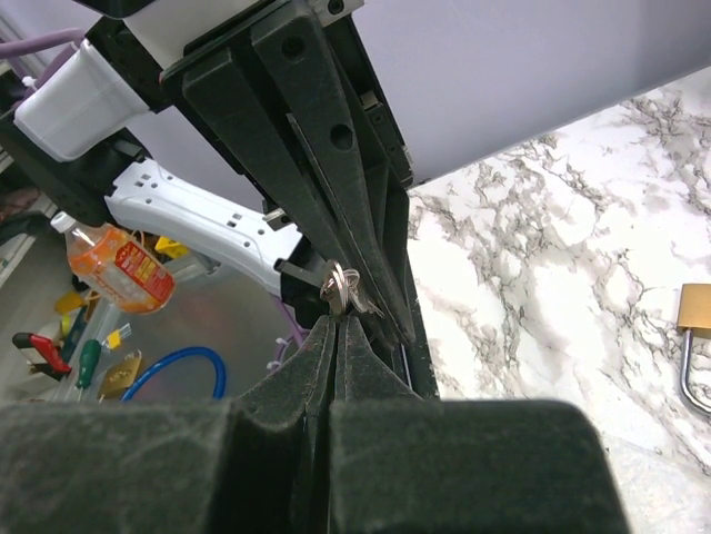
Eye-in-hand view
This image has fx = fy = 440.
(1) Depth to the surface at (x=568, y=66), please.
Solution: 60.3 cm
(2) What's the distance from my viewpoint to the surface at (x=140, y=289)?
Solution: 69.4 cm
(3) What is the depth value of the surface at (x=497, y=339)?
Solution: 43.4 cm
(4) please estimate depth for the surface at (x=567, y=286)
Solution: 44.0 cm
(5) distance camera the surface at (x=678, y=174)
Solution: 47.2 cm
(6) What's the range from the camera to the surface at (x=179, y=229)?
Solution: 42.4 cm
